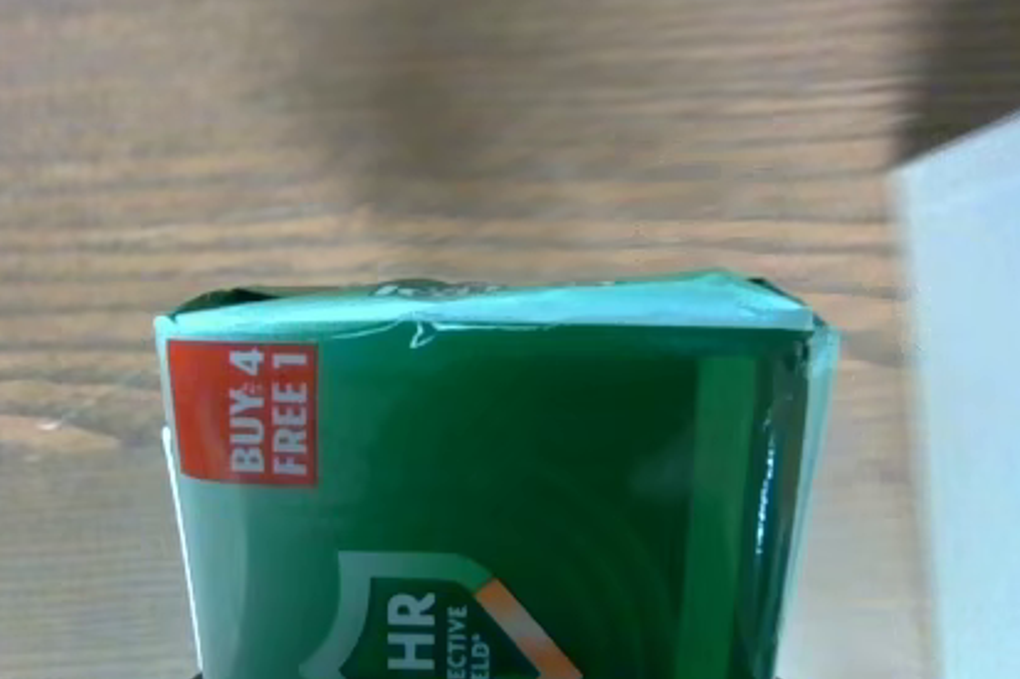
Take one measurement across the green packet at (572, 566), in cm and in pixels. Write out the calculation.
Physical span ~ 5.1 cm
Opposite edges: (187, 577), (792, 561)
Span in the image = sqrt((792 - 187)**2 + (577 - 561)**2) = 605 px
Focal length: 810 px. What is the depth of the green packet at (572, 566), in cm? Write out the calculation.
Depth = focal length * physical span / span in the image = 810 * 5.1 / 605 = 6.8 cm
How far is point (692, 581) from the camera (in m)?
0.064
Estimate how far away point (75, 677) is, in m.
0.274
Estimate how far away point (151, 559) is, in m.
0.271
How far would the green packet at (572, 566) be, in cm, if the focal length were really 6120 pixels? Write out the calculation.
Depth = focal length * physical span / span in the image = 6120 * 5.1 / 605 = 51.6 cm
